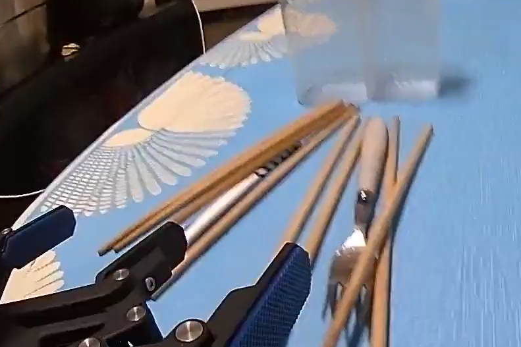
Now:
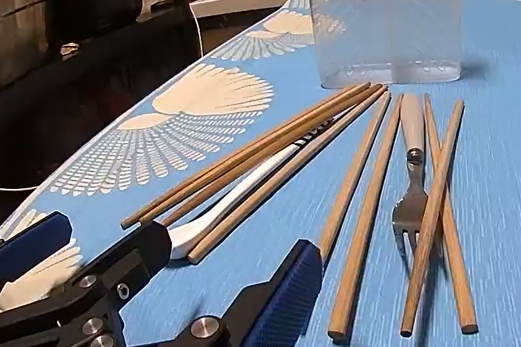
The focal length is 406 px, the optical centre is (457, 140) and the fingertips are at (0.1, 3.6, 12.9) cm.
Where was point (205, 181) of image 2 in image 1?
[171, 211]
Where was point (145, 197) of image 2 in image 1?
[120, 223]
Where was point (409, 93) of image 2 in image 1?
[377, 117]
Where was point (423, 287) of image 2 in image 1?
out of view
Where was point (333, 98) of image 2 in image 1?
[304, 119]
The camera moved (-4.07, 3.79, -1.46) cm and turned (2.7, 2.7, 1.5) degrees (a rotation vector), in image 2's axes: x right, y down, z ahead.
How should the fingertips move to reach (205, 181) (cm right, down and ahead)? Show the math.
In image 1: (171, 211)
Lens distortion: too large to triangulate
Estimated depth ≈ 23.3 cm
Right of the camera ≈ -16.9 cm
Down from the camera ≈ 2.7 cm
From the fingertips = (right, down, depth) - fingertips = (-16.9, 2.7, 23.3) - (0.1, 3.6, 12.9) = (-17.0, -0.9, 10.4) cm
If I closed now, would that point be between the fingertips? no
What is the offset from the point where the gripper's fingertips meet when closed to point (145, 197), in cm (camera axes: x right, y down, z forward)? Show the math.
In image 1: (120, 223)
Lens distortion: too large to triangulate
Estimated depth ≈ 21.7 cm
Right of the camera ≈ -21.6 cm
Down from the camera ≈ 3.9 cm
From the fingertips = (right, down, depth) - fingertips = (-21.6, 3.9, 21.7) - (0.1, 3.6, 12.9) = (-21.7, 0.3, 8.8) cm
If I closed now, would that point be between the fingertips? no
